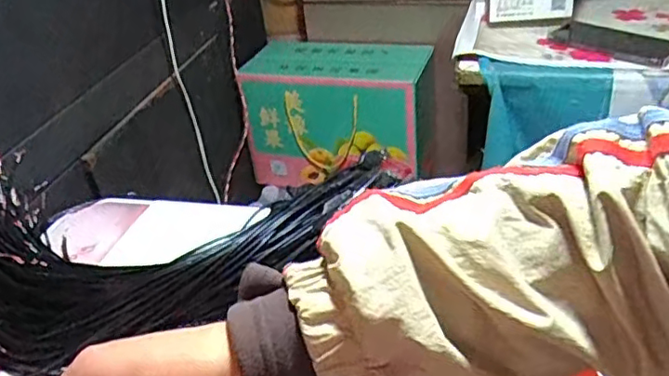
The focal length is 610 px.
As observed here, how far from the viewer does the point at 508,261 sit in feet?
0.983

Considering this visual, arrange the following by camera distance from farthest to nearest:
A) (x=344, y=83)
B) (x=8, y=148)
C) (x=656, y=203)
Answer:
(x=344, y=83) → (x=8, y=148) → (x=656, y=203)

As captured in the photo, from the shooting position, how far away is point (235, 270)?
495 mm

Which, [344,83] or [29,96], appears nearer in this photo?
[29,96]

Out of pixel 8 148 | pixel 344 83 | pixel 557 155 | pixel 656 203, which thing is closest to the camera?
pixel 656 203

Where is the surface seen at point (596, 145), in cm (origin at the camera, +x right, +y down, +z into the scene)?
(13.1, -2.1, 30.7)

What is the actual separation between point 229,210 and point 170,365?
387mm

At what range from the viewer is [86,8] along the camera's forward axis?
28.05 inches

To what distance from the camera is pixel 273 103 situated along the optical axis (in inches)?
41.74

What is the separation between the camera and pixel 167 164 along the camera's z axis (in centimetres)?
88.0

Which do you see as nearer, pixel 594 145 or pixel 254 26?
pixel 594 145

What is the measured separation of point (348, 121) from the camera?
40.35 inches

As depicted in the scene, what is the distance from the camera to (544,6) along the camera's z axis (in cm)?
87.3

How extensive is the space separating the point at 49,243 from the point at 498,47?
0.618 metres

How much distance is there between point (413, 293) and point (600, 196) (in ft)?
0.330

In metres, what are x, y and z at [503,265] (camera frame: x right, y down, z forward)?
(0.081, 0.037, 0.296)

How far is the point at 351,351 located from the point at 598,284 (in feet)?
0.412

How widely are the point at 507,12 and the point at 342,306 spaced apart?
0.707 metres

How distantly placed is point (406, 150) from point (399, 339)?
76.1cm

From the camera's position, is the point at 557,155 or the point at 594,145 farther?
the point at 557,155

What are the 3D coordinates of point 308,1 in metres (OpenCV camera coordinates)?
(-0.048, -0.338, 1.112)

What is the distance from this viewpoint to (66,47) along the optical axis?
688 mm

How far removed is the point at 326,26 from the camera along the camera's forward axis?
1132 mm
